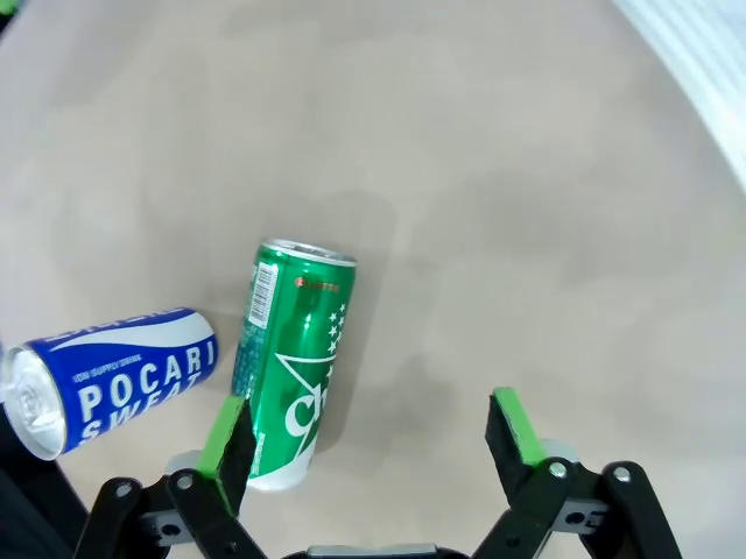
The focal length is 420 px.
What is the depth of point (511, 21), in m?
0.204
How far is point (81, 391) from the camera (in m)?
0.142
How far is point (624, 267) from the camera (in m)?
0.204
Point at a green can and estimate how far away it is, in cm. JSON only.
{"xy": [301, 282], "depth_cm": 18.9}
